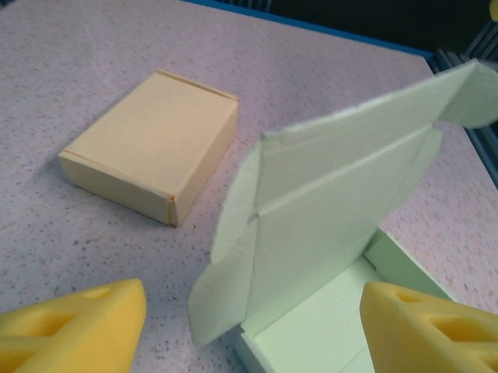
the paper box at (148,157) z-depth (centimetres): 25.8
the paper box at (148,157)_width (centimetres): 11.2
